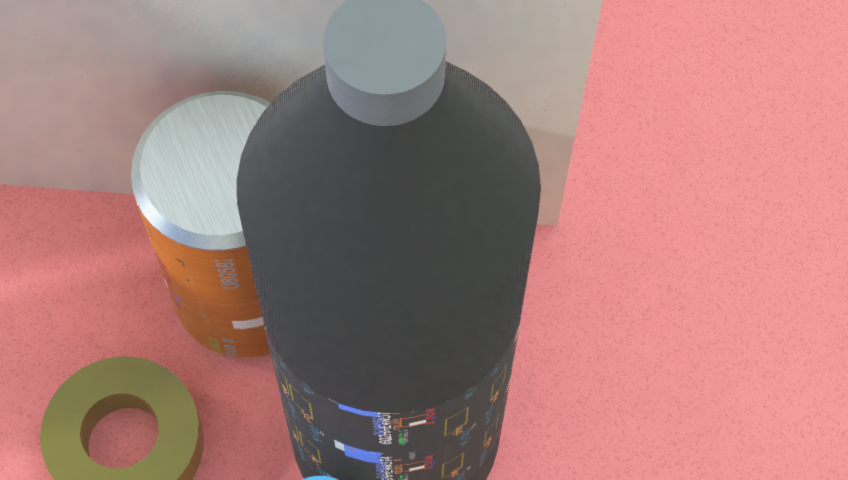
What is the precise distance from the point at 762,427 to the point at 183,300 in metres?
0.248

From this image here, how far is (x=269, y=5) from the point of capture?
563mm

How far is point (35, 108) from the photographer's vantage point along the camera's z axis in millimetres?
648

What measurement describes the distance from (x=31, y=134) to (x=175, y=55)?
10.3 centimetres

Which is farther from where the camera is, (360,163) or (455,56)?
(455,56)

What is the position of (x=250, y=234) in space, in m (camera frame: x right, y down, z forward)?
(-0.049, -0.002, 0.450)

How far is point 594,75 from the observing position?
0.743 meters

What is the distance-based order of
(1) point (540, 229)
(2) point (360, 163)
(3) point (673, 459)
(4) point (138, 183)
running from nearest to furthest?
(2) point (360, 163), (4) point (138, 183), (3) point (673, 459), (1) point (540, 229)

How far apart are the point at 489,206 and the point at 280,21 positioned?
6.70 inches

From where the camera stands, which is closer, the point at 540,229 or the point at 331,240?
the point at 331,240

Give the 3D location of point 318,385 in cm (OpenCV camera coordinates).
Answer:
(-3.4, 4.6, 50.7)

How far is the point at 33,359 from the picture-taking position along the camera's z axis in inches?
26.89

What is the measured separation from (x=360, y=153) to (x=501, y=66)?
0.192 meters

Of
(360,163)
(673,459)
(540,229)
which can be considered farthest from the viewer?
(540,229)

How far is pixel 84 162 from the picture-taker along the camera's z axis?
0.690 m

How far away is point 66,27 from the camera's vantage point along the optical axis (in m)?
0.588

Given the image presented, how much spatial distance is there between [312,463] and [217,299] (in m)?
0.074

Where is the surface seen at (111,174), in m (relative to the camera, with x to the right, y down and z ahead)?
(-0.137, -0.029, 0.699)

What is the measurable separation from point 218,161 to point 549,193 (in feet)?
0.529

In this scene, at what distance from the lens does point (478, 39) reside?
0.573m

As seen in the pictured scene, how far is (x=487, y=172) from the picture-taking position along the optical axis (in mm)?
430

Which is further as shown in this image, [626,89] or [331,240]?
[626,89]

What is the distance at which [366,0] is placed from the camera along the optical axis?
15.47 inches
